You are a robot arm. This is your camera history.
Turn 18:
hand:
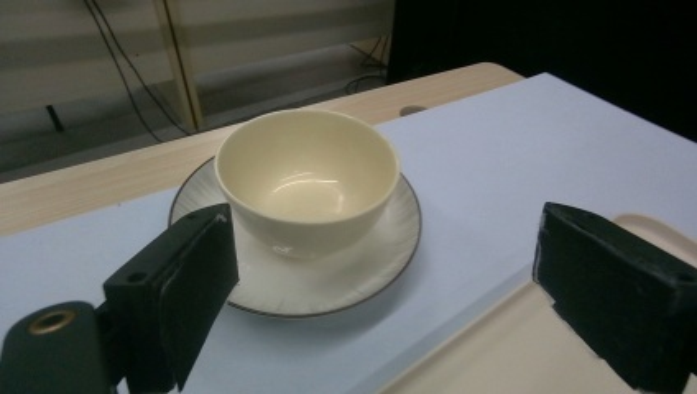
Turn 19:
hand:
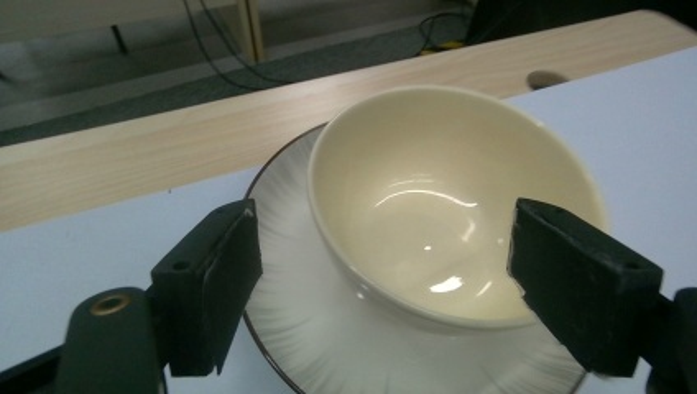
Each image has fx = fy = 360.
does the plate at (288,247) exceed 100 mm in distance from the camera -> yes
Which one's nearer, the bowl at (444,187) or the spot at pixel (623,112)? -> bowl at (444,187)
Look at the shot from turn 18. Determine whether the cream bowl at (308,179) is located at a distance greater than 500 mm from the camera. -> no
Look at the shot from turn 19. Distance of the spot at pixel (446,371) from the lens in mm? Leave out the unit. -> 163
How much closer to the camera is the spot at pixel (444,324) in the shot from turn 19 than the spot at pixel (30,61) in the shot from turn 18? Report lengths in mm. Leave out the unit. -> 893
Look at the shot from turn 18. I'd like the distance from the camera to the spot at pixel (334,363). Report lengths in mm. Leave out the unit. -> 212
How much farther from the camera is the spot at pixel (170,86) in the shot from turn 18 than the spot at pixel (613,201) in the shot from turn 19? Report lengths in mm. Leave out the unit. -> 1104
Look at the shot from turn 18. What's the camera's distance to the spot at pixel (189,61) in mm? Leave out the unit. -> 1295
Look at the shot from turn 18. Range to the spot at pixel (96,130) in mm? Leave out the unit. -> 1413
